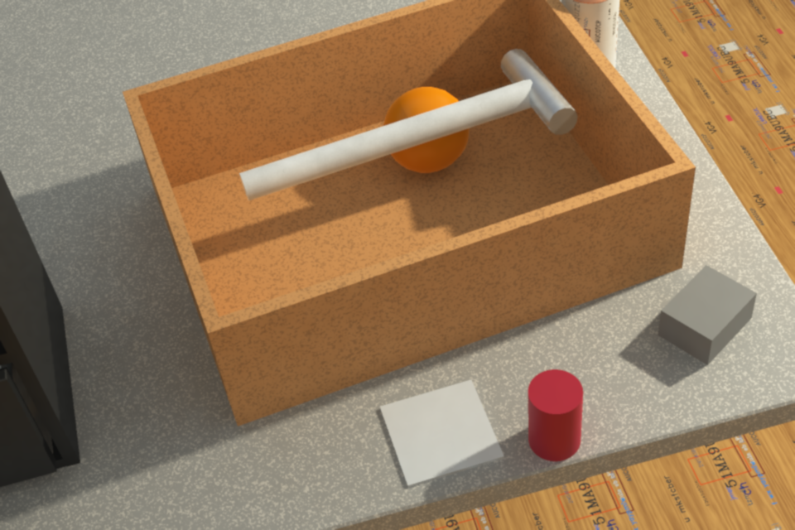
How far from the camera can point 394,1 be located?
1.336m

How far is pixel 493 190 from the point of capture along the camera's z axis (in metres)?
1.126

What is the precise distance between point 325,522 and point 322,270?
9.84 inches

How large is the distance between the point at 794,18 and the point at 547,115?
1.563 metres

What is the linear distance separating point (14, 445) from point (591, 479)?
40.92 inches

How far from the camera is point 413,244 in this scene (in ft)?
3.571

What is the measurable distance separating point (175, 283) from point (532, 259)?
0.327 meters

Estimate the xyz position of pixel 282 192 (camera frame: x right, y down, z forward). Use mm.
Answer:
(-108, -68, 1147)

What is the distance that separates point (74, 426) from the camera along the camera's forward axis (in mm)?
984

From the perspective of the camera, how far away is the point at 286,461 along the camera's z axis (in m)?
0.951

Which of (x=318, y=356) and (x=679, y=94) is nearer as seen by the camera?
(x=318, y=356)

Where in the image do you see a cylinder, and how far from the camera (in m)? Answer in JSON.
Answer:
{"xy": [555, 415], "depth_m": 0.885}

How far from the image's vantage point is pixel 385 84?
3.838 ft

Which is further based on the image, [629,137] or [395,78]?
[395,78]

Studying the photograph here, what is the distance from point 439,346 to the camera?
100.0cm

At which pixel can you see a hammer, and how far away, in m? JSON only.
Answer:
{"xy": [422, 128], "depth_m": 1.064}

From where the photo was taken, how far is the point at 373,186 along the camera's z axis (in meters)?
1.142

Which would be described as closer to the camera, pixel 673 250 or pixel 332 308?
pixel 332 308

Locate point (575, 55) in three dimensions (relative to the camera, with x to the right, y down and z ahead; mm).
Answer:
(160, -188, 1091)
